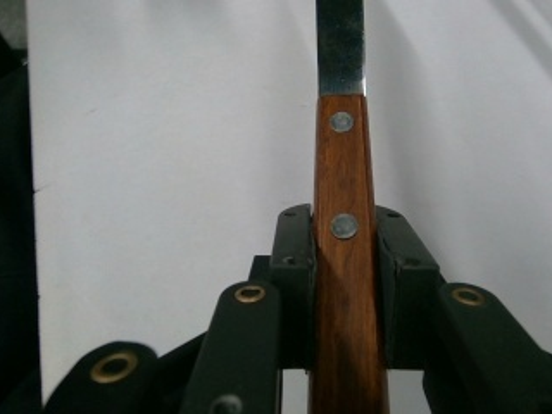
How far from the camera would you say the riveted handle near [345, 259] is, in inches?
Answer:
Estimated at 2.7 in.
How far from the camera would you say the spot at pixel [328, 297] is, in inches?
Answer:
Estimated at 2.7 in.
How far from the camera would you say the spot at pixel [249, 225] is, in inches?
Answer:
Estimated at 5.9 in.
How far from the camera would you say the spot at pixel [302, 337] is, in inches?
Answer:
Estimated at 2.5 in.
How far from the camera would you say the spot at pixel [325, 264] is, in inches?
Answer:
Estimated at 2.7 in.
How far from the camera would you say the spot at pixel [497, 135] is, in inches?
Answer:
Estimated at 5.7 in.
